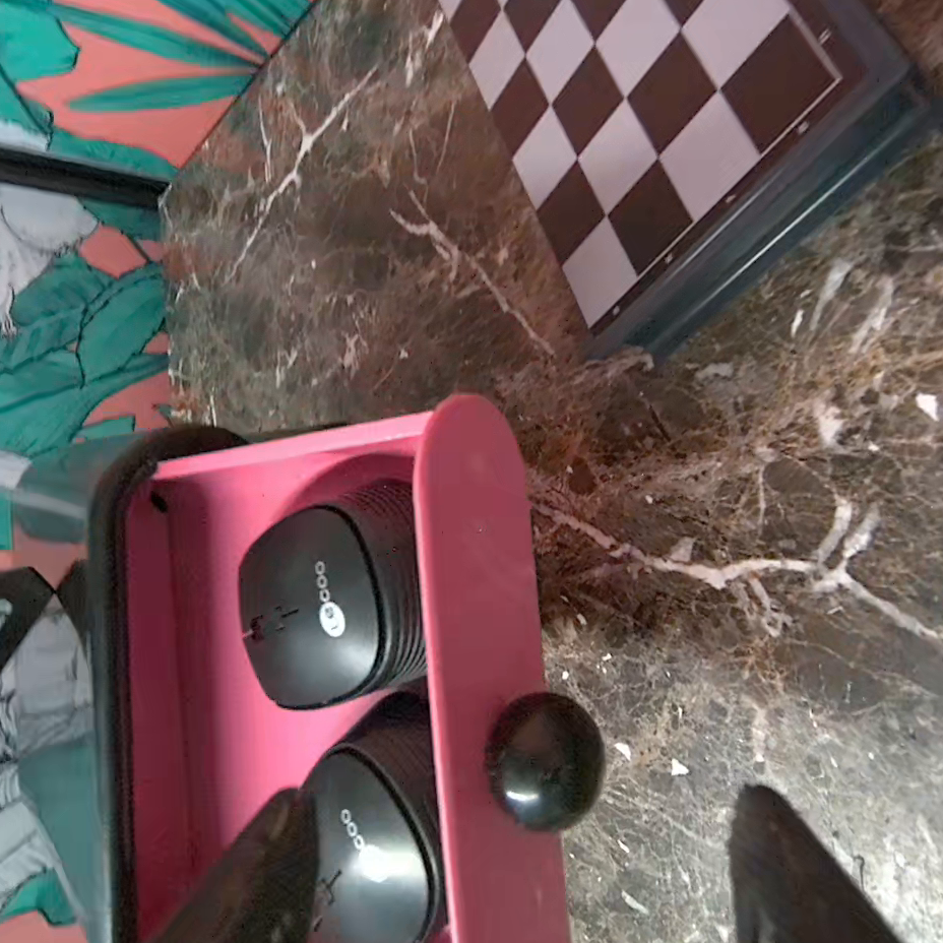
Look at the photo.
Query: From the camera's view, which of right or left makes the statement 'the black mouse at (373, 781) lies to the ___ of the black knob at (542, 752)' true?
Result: Left.
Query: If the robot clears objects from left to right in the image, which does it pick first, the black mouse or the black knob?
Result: The black mouse.
